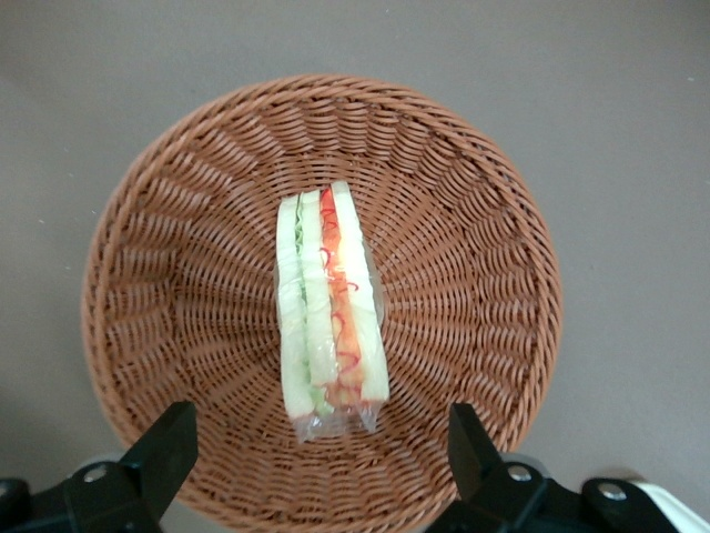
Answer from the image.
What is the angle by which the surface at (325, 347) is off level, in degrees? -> 37 deg.
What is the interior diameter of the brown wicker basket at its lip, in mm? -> 268 mm.
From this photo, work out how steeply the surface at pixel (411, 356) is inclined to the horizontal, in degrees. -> 6 deg.
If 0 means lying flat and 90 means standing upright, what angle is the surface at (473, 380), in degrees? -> 61 deg.
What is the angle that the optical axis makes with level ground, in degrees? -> 85 deg.
